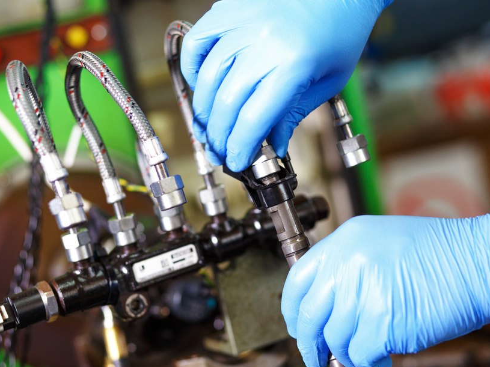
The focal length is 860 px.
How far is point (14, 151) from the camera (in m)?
0.886
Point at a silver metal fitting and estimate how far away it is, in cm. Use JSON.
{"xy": [349, 141], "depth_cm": 61.7}
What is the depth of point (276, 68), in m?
0.596
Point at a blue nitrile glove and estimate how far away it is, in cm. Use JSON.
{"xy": [404, 287], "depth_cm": 58.4}
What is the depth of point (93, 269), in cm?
58.4
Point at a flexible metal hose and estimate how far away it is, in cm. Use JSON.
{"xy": [183, 89], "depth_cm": 64.9}
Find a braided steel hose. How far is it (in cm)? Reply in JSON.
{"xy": [49, 163], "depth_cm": 55.7}
